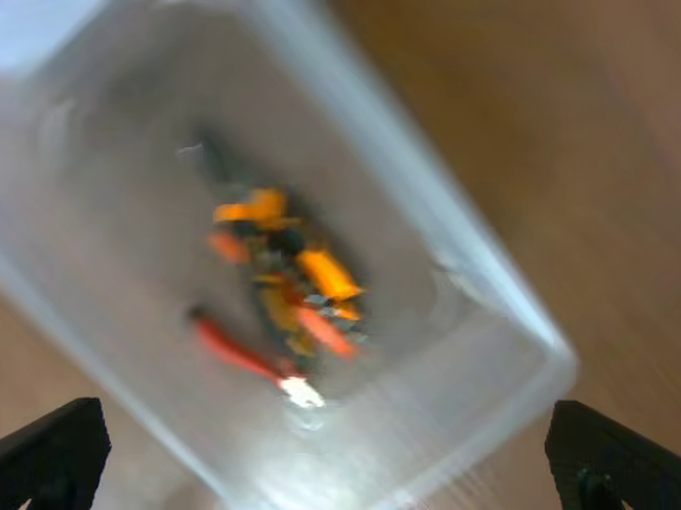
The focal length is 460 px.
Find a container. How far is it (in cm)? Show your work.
Location: (44, 99)
Opposite edges: (80, 364), (364, 65)
Size in pixels = √((364 - 80)² + (364 - 65)²) = 412 px
Real size ≈ 28.4 cm
Distance from the camera = focal length × real size / size in pixels = 460 × 28.4 / 412 = 31.7 cm
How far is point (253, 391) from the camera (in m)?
0.34
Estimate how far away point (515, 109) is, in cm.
30.0
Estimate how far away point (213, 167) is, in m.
0.30
